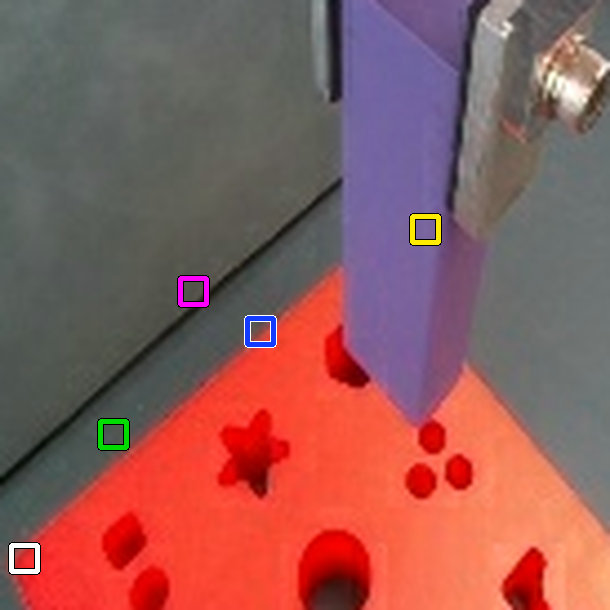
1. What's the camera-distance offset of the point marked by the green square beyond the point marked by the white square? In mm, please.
81 millimetres.
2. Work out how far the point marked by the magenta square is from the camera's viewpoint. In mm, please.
462 millimetres.
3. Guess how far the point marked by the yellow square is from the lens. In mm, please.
150 millimetres.
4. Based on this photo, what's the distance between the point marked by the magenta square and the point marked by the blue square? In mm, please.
47 millimetres.
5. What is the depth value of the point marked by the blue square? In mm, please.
460 millimetres.
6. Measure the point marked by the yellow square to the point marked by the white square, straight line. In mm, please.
280 millimetres.
